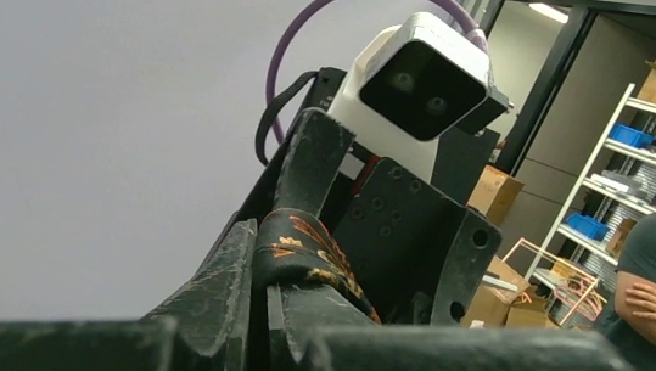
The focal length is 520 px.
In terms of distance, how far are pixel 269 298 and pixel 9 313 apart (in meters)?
0.740

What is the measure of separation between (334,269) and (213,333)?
45mm

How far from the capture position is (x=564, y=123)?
4.672m

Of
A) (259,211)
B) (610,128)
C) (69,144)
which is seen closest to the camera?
(259,211)

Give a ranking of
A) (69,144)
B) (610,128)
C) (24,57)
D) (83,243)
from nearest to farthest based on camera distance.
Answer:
(24,57), (69,144), (83,243), (610,128)

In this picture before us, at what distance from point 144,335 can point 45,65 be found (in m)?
0.645

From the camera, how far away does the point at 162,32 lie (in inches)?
24.15

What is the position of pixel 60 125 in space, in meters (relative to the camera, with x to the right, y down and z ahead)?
(-0.329, -0.073, 0.606)

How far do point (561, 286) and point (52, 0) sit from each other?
158.30 inches

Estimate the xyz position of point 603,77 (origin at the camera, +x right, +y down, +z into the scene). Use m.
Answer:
(2.262, -0.905, 4.579)

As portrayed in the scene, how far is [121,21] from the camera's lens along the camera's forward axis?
58.9cm

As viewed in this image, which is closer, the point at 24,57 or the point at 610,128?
the point at 24,57

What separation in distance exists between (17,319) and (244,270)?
73.2 centimetres

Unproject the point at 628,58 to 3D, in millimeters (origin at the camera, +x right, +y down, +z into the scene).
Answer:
(2436, -1041, 4523)

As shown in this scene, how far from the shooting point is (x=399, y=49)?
0.718 feet

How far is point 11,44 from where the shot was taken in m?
0.549

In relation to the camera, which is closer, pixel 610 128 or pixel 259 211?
pixel 259 211

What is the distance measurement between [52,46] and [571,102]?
187.03 inches

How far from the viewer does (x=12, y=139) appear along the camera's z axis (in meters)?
0.589

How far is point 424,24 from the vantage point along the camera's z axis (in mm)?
221

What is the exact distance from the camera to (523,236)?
4.729m

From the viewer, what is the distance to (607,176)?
404.2 centimetres

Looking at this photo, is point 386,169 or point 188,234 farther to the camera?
point 188,234
